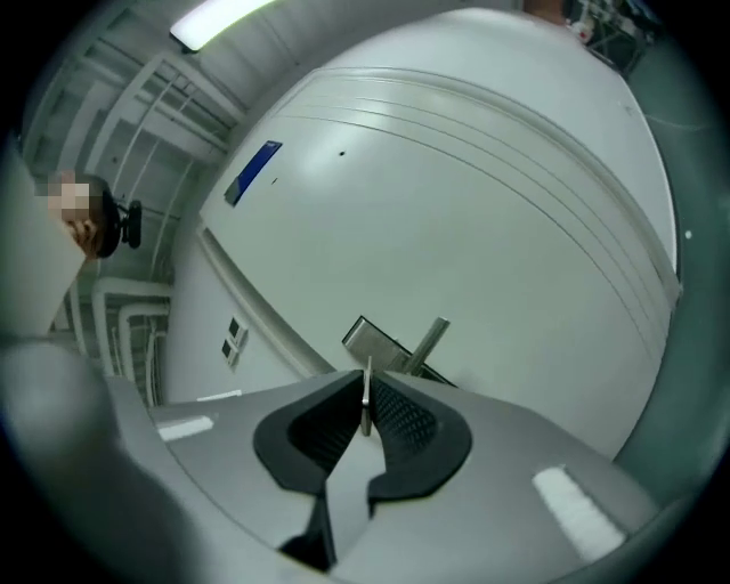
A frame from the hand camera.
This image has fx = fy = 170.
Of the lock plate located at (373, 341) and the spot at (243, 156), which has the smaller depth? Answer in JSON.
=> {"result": "lock plate located at (373, 341)"}
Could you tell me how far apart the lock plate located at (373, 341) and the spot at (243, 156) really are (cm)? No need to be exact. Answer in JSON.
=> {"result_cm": 84}
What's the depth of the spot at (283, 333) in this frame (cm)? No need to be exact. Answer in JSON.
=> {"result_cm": 44}
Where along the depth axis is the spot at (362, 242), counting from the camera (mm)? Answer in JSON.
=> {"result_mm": 352}
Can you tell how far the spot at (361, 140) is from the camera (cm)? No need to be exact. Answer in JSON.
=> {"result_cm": 38}
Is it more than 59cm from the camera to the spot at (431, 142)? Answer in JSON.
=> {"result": false}
